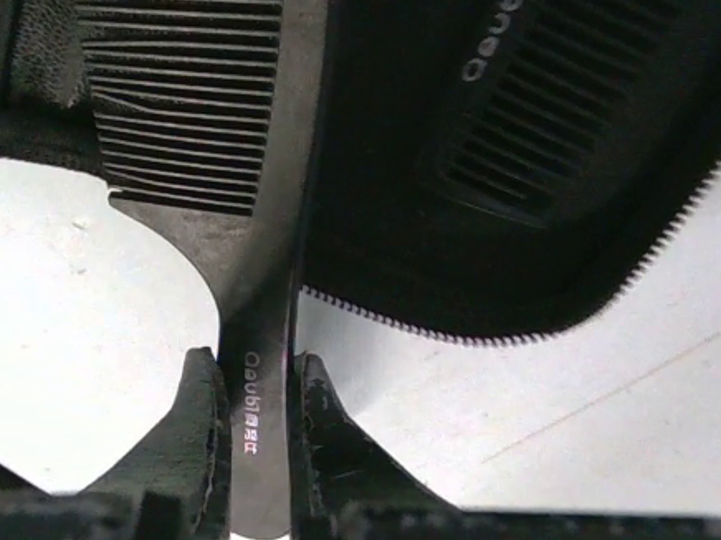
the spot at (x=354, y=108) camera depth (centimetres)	13
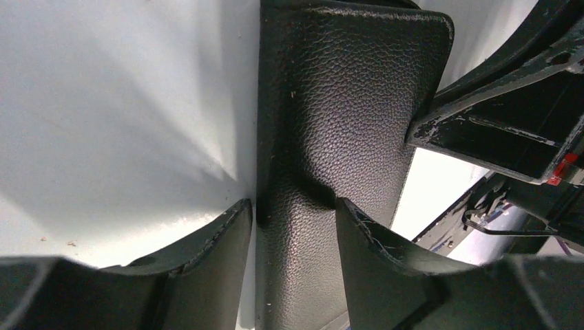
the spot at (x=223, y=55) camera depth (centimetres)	11
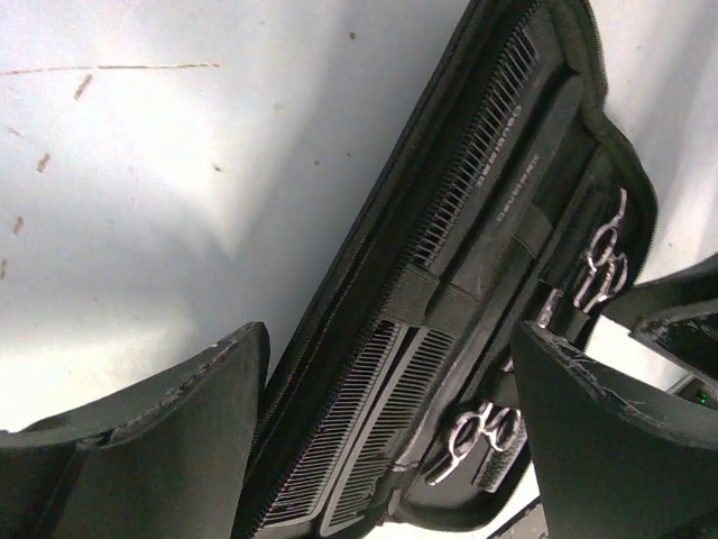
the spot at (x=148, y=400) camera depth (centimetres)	9
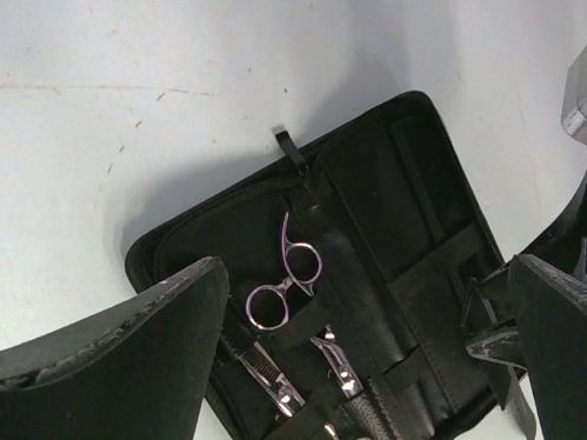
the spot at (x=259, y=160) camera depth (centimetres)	30
